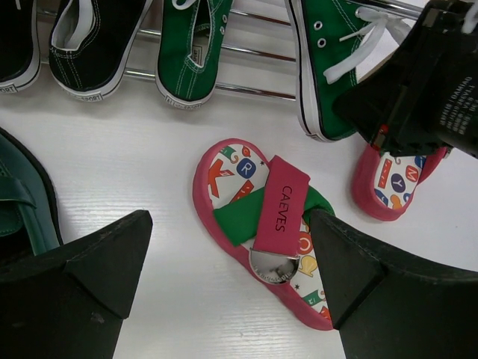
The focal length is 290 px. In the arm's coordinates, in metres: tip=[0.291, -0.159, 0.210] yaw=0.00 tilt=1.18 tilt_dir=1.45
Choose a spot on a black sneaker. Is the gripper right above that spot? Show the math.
Black sneaker: at (93, 31)
Spot straight below the gripper: (187, 243)
Gap right in the image ≈ -0.101 m
Gap up in the image ≈ 0.172 m
Image right, in the arm's axes = (cos(yaw), sin(yaw)) = (cos(0.00), sin(0.00)) = (1.000, 0.000)
Image up, in the arm's axes = (-sin(yaw), cos(yaw)) = (0.000, 1.000)
Move = gap right × image right + gap up × image up = -0.101 × (1.000, 0.000) + 0.172 × (0.000, 1.000) = (-0.101, 0.172) m
Goal = tip + move = (0.291, -0.159) + (-0.101, 0.172) = (0.190, 0.013) m
Length of the move = √((-0.101)² + 0.172²) = 0.199 m
Lined up (within 0.02 m)? 0.199 ≥ 0.02, so no
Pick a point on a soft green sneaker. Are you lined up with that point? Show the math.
Soft green sneaker: at (193, 29)
Spot straight below the gripper: (187, 243)
Gap right in the image ≈ -0.014 m (as if seen from straight overhead; perspective puts the point's pixel right of the landing spot)
Gap up in the image ≈ 0.208 m
Image right, in the arm's axes = (cos(yaw), sin(yaw)) = (cos(0.00), sin(0.00)) = (1.000, 0.000)
Image up, in the arm's axes = (-sin(yaw), cos(yaw)) = (0.000, 1.000)
Move = gap right × image right + gap up × image up = -0.014 × (1.000, 0.000) + 0.208 × (0.000, 1.000) = (-0.014, 0.208) m
Goal = tip + move = (0.291, -0.159) + (-0.014, 0.208) = (0.277, 0.049) m
Length of the move = √((-0.014)² + 0.208²) = 0.208 m
Lined up (within 0.02 m)? 0.208 ≥ 0.02, so no
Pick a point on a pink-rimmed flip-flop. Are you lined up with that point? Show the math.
Pink-rimmed flip-flop: at (385, 181)
Spot straight below the gripper: (187, 243)
Gap right in the image ≈ 0.250 m
Gap up in the image ≈ 0.080 m
Image right, in the arm's axes = (cos(yaw), sin(yaw)) = (cos(0.00), sin(0.00)) = (1.000, 0.000)
Image up, in the arm's axes = (-sin(yaw), cos(yaw)) = (0.000, 1.000)
Move = gap right × image right + gap up × image up = 0.250 × (1.000, 0.000) + 0.080 × (0.000, 1.000) = (0.250, 0.080) m
Goal = tip + move = (0.291, -0.159) + (0.250, 0.080) = (0.541, -0.079) m
Length of the move = √(0.250² + 0.080²) = 0.262 m
Lined up (within 0.02 m)? 0.262 ≥ 0.02, so no
